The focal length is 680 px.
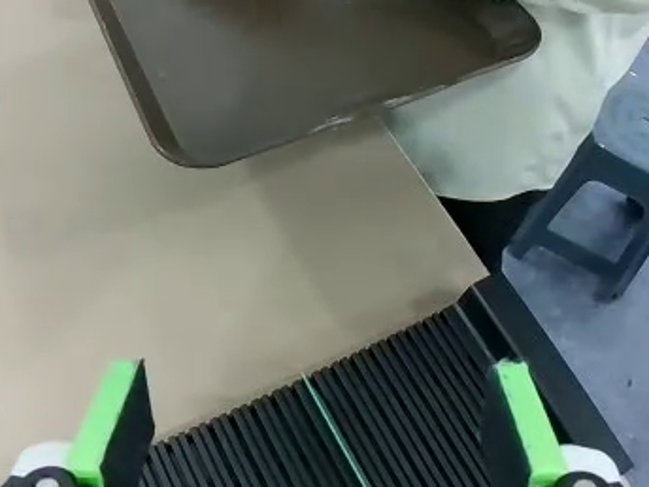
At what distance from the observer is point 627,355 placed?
1.473 metres

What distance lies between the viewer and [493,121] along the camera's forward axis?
0.609 m

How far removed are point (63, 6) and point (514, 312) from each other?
22.26 inches

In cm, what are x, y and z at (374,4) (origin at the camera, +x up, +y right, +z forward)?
(18.7, 4.0, 50.6)

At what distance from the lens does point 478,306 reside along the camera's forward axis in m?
0.489

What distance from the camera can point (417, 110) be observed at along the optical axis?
25.25 inches

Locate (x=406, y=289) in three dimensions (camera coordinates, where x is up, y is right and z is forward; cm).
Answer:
(-3.7, 6.5, 53.6)

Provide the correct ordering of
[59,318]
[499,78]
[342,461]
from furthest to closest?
1. [499,78]
2. [59,318]
3. [342,461]

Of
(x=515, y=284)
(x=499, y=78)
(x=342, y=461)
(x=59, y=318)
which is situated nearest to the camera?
(x=342, y=461)

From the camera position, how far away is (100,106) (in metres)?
0.609

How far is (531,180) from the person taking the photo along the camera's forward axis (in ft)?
2.217

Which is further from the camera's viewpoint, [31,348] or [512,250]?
[512,250]

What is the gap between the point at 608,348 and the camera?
1.484 metres

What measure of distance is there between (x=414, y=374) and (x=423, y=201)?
168mm

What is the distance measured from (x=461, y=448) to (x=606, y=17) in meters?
0.360

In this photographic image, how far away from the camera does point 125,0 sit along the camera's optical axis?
19.13 inches

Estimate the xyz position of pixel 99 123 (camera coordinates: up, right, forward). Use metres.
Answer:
(0.110, -0.210, 0.599)

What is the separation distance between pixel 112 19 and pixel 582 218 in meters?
1.411

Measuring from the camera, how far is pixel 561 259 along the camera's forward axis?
1.599 m

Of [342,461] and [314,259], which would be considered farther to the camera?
[314,259]

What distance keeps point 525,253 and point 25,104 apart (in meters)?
1.276

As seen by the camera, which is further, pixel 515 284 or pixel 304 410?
pixel 515 284

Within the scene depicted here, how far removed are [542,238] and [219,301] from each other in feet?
3.856
